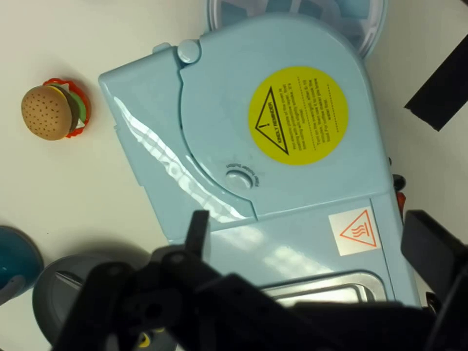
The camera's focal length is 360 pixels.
* **the lid at <234, 121> physical width:** 17.5 centimeters
* **camera depth of the lid at <234, 121>:** 24.5 centimeters
